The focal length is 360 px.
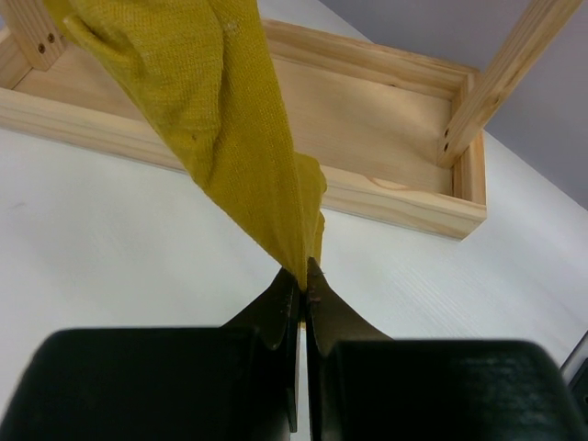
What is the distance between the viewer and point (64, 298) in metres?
0.322

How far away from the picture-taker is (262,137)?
0.271 feet

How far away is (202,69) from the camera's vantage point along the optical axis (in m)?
0.076

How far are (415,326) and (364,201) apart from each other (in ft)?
0.437

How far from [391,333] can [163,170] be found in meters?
0.296

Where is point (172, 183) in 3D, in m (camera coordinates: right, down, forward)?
(-0.139, -0.041, 0.393)

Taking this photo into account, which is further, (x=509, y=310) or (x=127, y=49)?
(x=509, y=310)

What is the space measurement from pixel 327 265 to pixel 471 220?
153 millimetres

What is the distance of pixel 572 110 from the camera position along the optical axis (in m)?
0.442

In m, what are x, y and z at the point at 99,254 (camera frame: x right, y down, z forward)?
(-0.193, 0.032, 0.345)

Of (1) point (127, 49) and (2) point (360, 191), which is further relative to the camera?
(2) point (360, 191)

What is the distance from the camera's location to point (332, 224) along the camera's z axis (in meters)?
0.389

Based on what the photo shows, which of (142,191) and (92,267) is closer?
(92,267)

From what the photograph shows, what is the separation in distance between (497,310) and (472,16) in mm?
382

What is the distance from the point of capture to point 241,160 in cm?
8.8

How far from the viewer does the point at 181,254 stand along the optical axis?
0.354 meters

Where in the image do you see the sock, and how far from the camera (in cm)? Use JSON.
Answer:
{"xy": [230, 138], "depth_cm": 8.5}

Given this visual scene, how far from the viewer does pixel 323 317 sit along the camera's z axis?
0.086 metres
